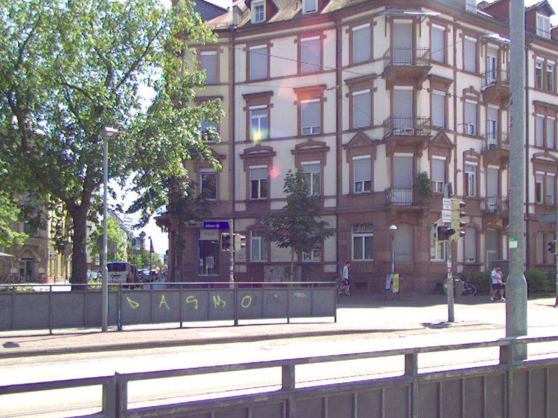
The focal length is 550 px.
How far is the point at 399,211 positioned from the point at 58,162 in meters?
18.0

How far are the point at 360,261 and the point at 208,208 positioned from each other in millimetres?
9954

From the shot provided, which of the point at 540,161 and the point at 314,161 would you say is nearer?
the point at 314,161

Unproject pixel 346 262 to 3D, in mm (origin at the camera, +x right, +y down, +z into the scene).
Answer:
(3835, 3007, 31477)

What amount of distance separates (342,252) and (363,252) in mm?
1181

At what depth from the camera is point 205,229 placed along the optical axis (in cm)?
3451

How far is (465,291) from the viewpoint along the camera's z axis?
1160 inches

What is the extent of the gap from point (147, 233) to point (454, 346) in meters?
21.9

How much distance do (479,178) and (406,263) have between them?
7796 mm

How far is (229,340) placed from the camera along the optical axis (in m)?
10.3

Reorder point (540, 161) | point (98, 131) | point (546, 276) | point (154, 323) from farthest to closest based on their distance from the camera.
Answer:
1. point (540, 161)
2. point (546, 276)
3. point (154, 323)
4. point (98, 131)

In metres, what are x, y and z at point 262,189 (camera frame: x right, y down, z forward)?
(-1.22, -1.28, 39.14)

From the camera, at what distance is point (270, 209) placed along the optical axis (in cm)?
2825

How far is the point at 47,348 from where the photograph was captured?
346 inches

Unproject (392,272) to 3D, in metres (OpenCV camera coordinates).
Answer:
(5.54, 3.03, 26.93)

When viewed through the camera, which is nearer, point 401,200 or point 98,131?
point 98,131

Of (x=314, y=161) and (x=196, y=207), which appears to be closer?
(x=196, y=207)

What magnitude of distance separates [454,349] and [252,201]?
25061mm

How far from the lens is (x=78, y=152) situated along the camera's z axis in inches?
785

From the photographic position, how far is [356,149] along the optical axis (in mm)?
31829

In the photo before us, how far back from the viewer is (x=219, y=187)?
34429 mm

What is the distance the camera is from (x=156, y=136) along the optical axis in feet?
54.2

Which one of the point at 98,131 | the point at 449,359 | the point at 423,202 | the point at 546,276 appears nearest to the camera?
the point at 449,359
